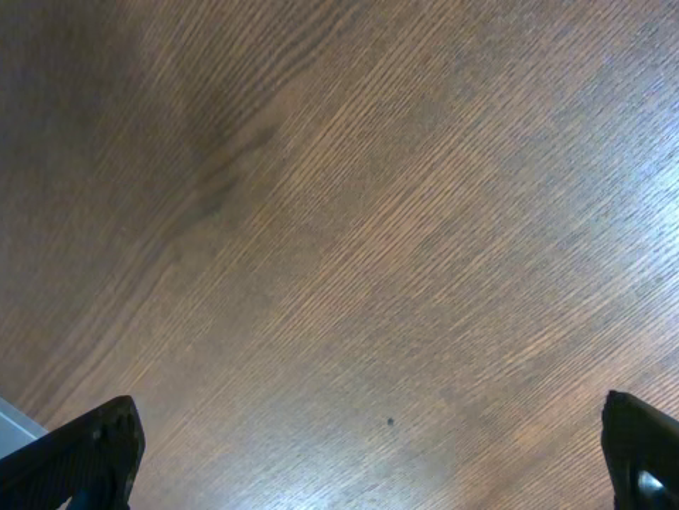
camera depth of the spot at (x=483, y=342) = 0.255 m
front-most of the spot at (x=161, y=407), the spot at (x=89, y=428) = The spot at (x=89, y=428)
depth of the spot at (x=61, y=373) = 0.338 m
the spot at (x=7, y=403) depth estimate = 0.360 m
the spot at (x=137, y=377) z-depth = 0.323 m
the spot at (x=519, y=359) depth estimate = 0.253 m
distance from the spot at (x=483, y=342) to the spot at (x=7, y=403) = 0.356 m
